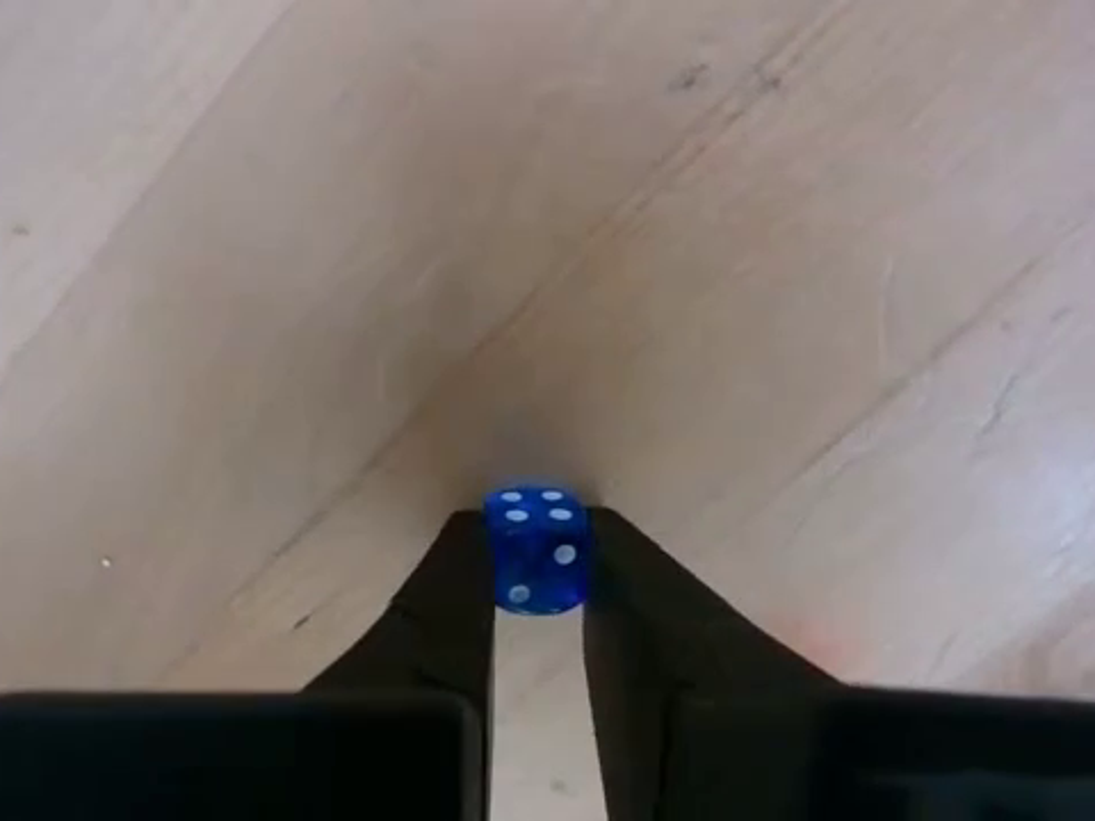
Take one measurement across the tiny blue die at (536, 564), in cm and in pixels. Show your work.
Actual size ~ 1.9 cm
Endpoints: (536, 484), (536, 614)
Apparent size = 614 - 484 = 130 px
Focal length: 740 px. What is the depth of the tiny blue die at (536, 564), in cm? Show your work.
Distance = focal length * actual size / apparent size = 740 * 1.9 / 130 = 10.8 cm
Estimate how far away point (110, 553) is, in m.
0.115
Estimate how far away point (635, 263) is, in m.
0.100
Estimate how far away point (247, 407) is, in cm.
10.7
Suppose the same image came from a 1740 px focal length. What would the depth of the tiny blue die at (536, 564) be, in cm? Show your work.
Distance = focal length * actual size / apparent size = 1740 * 1.9 / 130 = 25.4 cm
